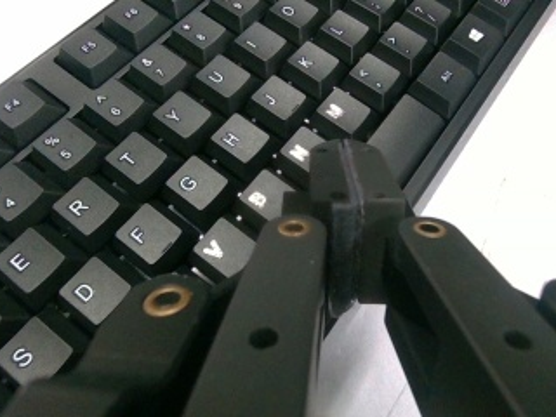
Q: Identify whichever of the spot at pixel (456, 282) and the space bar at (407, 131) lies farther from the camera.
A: The space bar at (407, 131).
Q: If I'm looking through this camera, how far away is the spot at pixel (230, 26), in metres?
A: 0.135 m.
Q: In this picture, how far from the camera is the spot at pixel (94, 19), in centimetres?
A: 13.5 cm.
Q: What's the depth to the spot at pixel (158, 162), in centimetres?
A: 11.3 cm.
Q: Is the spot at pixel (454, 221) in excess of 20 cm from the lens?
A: No.
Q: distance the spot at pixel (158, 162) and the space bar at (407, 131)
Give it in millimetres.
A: 77 mm.
